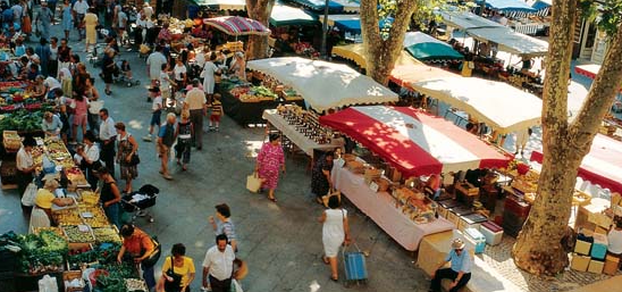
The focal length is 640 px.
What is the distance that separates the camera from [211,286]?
8217mm

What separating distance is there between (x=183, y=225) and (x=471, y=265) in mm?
4833

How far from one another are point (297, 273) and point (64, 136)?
6060mm

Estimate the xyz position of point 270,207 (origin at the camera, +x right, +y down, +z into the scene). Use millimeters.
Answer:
(-761, 1158, 12027)

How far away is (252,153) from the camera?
14.4m

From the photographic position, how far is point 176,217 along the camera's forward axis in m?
11.2

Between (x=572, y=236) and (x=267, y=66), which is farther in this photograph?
(x=267, y=66)

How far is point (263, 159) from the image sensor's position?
1202cm

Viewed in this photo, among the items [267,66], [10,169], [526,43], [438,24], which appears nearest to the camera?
[10,169]

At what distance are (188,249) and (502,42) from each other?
14.9m

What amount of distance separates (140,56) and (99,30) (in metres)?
2.00

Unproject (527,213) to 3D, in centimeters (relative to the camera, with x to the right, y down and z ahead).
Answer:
(401, 124, 1176)

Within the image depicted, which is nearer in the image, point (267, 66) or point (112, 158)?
point (112, 158)

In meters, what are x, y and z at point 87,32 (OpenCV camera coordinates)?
(-6.88, -3.50, 19.73)

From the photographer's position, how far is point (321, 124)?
41.3 ft

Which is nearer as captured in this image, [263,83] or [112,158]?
[112,158]

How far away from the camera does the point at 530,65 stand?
77.9 feet

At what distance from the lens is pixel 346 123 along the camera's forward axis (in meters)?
12.0

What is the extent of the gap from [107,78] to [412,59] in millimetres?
8593

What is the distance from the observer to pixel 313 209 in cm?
1215

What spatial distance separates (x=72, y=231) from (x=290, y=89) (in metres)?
9.24

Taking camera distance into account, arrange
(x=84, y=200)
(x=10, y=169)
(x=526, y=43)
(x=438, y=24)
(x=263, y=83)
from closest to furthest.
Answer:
(x=84, y=200)
(x=10, y=169)
(x=263, y=83)
(x=526, y=43)
(x=438, y=24)

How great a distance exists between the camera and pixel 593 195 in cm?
1386
